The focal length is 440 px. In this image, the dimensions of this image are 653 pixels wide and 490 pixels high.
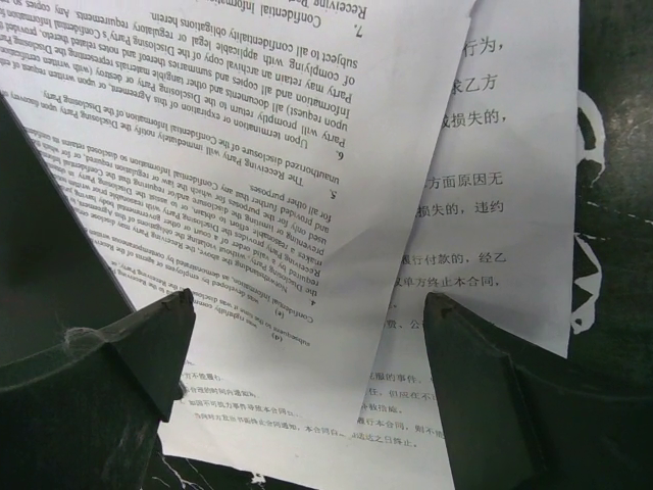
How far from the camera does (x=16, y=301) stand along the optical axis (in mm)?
235

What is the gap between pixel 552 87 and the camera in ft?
0.36

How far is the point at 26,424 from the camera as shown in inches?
2.59

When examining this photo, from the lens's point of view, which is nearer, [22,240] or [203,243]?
[203,243]

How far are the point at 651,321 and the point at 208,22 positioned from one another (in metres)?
0.16

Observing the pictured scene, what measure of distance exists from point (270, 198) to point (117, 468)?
90 mm

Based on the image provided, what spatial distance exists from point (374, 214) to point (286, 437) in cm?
12.9

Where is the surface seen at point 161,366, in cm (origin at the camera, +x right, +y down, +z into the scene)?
(-4.5, 3.3, 11.9)

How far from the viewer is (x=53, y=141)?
17.4cm

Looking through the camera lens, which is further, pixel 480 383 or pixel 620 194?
pixel 620 194

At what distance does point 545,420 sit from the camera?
0.07m

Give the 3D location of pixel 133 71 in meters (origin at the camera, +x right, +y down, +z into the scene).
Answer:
(-0.065, -0.058, 0.148)

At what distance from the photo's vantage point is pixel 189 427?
0.24m

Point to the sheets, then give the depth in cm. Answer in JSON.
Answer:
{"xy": [303, 342], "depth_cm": 17.8}

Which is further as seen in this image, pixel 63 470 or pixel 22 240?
pixel 22 240

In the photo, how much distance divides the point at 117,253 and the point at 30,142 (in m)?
0.06

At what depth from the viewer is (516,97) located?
11.4cm

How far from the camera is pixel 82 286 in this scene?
209 millimetres
